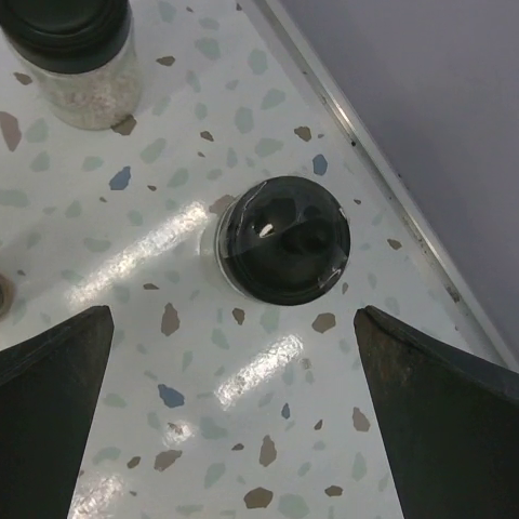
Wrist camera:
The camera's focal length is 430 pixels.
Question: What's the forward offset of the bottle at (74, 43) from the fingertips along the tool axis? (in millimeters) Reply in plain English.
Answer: In the gripper's forward direction, the gap from the tips to the bottle at (74, 43) measures 117mm.

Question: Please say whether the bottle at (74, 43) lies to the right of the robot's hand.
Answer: no

